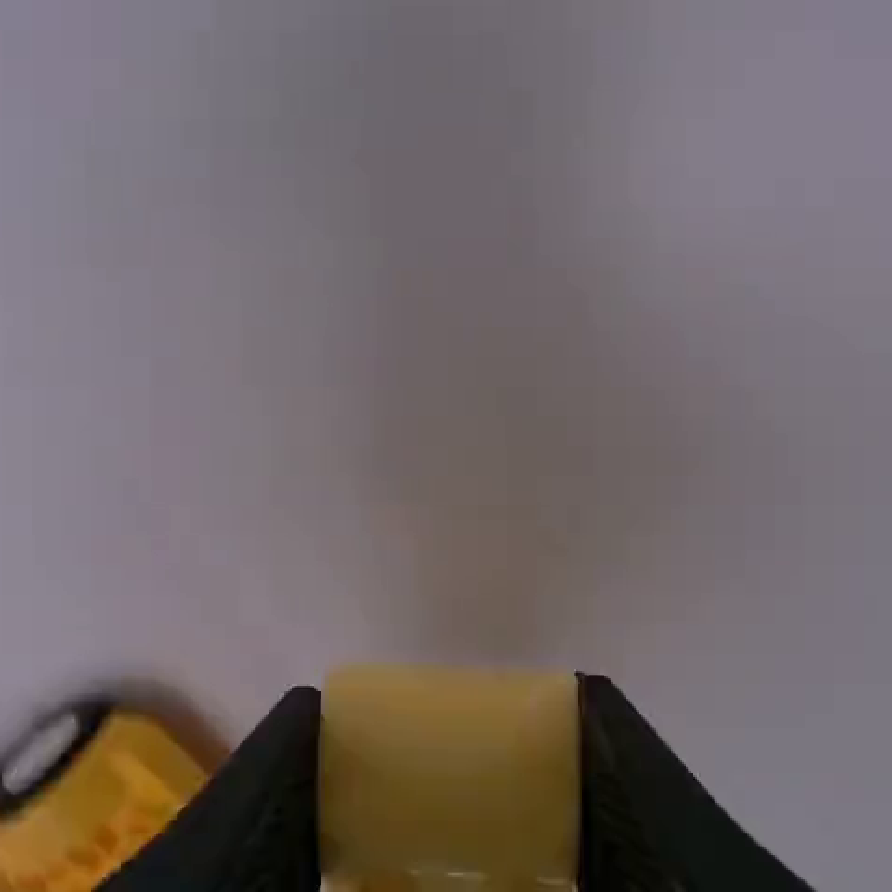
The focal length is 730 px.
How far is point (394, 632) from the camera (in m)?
0.145
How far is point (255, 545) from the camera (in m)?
0.139
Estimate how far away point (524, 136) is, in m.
0.106
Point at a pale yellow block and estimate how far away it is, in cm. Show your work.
Location: (450, 766)
Endpoints: (320, 778), (578, 778)
Size in pixels = 578 - 320 = 258 px
Real size ≈ 2.9 cm
Distance = focal length · real size / size in pixels = 730 · 2.9 / 258 = 8.2 cm
